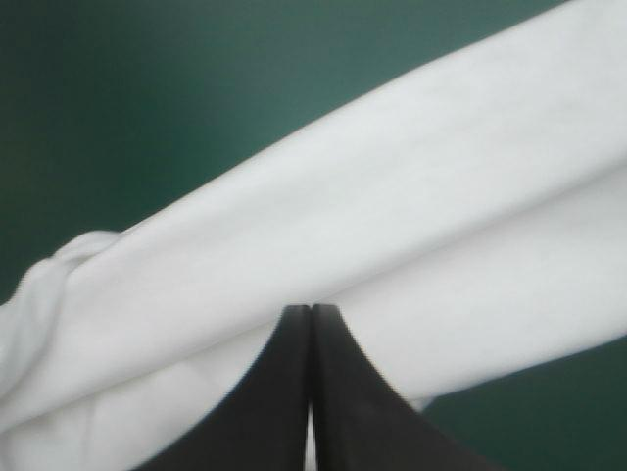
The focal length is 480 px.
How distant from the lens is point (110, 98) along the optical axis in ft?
0.803

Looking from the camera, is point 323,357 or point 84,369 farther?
point 84,369

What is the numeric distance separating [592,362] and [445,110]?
0.445ft

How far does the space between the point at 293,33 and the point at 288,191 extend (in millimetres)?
79

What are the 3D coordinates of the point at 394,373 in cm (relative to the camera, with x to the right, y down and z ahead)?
(4.0, 7.6, 22.7)

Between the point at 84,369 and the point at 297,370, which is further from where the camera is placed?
the point at 84,369

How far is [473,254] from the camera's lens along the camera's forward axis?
0.748 feet

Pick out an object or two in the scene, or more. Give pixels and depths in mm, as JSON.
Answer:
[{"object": "T-shirt", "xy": [392, 226], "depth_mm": 226}]

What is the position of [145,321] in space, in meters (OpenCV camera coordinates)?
(-0.078, 0.052, 0.232)

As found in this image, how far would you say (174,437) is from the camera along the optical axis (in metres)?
0.235

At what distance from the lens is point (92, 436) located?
0.239 meters

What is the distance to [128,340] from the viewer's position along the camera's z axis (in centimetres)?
23.2

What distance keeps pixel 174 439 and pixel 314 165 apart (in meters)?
0.148

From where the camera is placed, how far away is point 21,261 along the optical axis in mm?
244

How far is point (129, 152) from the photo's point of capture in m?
0.243

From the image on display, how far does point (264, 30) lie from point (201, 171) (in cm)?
7.7

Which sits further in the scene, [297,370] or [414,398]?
[414,398]

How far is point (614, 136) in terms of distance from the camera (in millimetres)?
219
